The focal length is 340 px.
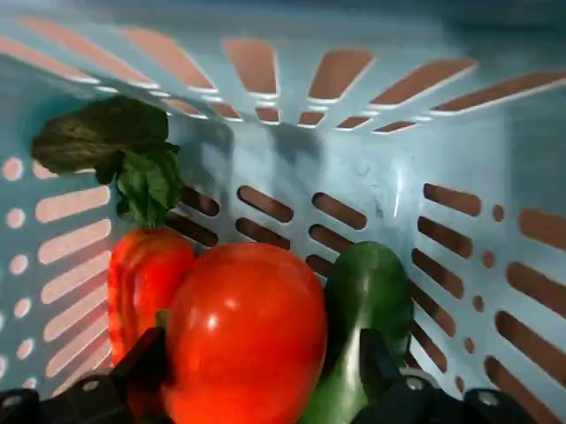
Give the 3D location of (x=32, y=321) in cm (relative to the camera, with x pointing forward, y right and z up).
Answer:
(12.8, -9.5, -4.1)

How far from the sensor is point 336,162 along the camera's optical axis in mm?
182

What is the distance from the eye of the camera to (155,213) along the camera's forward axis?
6.61 inches

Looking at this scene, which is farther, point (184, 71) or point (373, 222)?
point (373, 222)

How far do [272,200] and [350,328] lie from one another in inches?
3.03

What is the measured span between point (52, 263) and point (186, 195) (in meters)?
0.071

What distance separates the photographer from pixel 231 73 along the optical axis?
0.256 feet

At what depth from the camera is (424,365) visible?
0.156 metres

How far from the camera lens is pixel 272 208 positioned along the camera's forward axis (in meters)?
0.189

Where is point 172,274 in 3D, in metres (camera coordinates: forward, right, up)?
(0.157, -0.051, -0.028)

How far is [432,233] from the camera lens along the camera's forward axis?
0.157 m

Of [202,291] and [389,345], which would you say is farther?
[389,345]

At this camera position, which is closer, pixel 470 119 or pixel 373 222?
pixel 470 119

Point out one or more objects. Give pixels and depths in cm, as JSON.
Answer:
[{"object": "green vegetable", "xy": [368, 299], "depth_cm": 16.2}, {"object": "tomato", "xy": [243, 336], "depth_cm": 12.6}, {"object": "red pepper", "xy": [141, 273], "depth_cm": 15.3}]

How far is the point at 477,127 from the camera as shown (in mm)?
108

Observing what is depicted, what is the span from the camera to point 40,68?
0.083m

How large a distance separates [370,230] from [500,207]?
0.079 m
